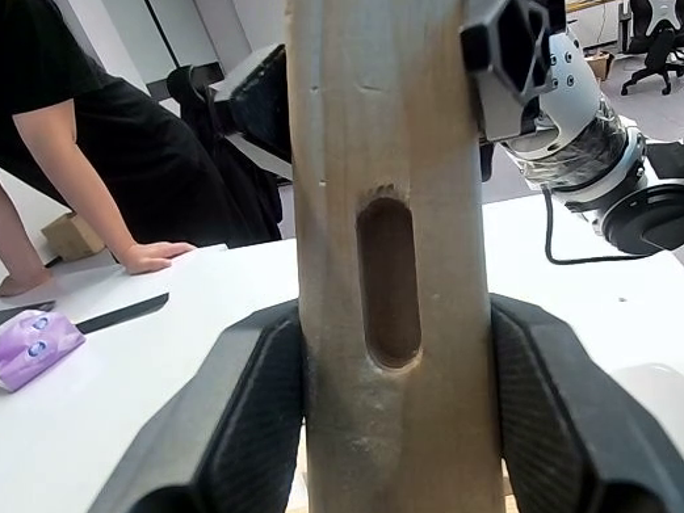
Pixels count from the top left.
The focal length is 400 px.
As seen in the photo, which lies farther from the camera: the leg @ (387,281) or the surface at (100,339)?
My answer is the surface at (100,339).
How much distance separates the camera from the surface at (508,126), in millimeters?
It's 98 mm away.
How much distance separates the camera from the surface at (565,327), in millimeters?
Approximately 66 mm.
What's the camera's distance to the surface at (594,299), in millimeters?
I'd say 411 mm.
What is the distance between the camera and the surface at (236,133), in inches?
Close to 3.8 in.
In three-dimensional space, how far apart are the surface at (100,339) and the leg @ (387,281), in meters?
That's roughly 0.741 m.
